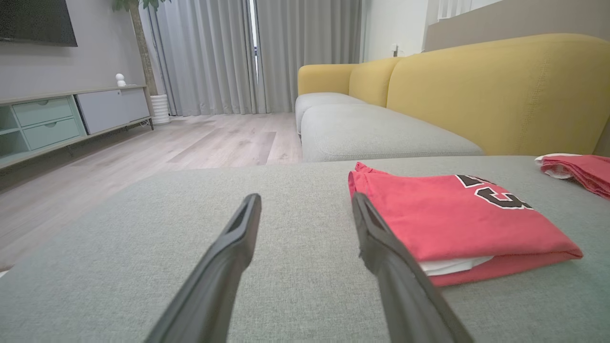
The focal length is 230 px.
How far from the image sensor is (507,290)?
0.667ft

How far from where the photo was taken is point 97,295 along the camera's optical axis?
211 mm

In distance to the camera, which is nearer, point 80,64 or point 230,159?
point 230,159

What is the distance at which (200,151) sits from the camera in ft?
6.13

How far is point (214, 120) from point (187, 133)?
823mm

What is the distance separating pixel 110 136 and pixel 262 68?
7.024ft

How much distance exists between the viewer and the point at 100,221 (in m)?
0.33

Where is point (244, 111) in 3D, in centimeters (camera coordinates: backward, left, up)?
(-368.0, 95.7, 110.7)

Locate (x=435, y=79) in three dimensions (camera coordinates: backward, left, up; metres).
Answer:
(-1.058, -0.604, 0.472)

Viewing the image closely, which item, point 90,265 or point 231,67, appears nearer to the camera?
point 90,265

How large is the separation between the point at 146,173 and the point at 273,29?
2.82 meters

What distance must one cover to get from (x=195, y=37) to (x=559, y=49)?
12.745 feet

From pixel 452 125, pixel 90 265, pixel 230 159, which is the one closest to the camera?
pixel 90 265

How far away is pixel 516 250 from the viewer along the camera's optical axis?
209mm

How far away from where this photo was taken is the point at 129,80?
271.0cm

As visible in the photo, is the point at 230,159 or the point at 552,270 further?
the point at 230,159

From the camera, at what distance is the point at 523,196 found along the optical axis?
33.1 centimetres

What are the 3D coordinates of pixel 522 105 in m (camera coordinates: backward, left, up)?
(-0.648, -0.630, 0.222)

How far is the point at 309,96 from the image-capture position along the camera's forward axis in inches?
94.31

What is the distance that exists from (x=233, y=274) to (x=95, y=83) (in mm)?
3127

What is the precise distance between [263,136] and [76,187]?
1.43 meters

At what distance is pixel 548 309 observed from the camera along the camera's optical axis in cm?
18.8

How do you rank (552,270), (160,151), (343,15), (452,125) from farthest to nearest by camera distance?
(343,15) → (160,151) → (452,125) → (552,270)
